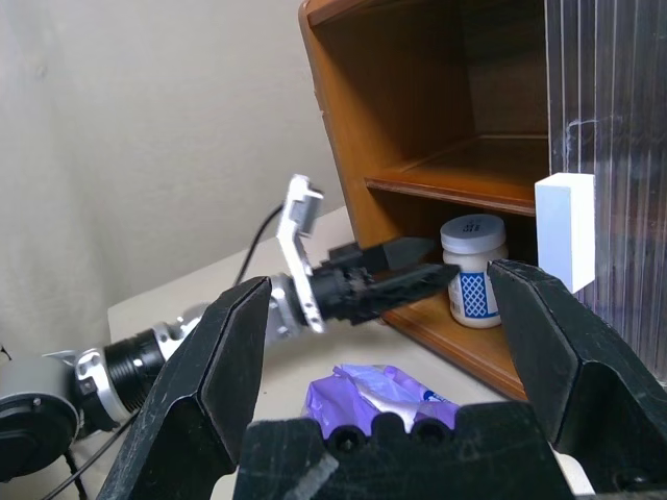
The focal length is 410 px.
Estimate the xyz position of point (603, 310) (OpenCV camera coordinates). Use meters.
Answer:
(0.155, 0.034, 0.227)

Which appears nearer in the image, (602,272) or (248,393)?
(248,393)

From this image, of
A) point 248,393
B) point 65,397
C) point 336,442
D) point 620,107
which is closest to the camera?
point 336,442

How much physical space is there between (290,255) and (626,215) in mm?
210

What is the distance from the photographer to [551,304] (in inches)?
3.14

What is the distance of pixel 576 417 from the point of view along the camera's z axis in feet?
0.231

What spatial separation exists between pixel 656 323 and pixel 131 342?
34.2 centimetres

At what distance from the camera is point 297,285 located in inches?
12.42

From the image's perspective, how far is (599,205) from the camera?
0.674 feet

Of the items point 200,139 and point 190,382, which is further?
point 200,139

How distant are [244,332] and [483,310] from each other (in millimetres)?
319

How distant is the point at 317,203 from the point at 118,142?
640 mm

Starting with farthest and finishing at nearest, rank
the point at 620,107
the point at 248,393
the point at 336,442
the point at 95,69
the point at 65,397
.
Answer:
the point at 95,69 → the point at 65,397 → the point at 620,107 → the point at 248,393 → the point at 336,442

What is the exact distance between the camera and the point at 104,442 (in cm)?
33.4

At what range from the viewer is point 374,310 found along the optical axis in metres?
0.324

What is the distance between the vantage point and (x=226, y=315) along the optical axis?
0.282ft

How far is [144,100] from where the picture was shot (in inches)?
31.04

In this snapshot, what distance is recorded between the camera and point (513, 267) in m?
0.099

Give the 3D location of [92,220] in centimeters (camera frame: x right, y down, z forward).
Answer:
(-46.5, -5.9, 79.3)

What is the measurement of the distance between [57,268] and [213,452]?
864 millimetres

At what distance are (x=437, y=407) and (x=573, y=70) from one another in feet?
0.637

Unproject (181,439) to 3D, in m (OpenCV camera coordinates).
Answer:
(-0.024, 0.031, 0.067)
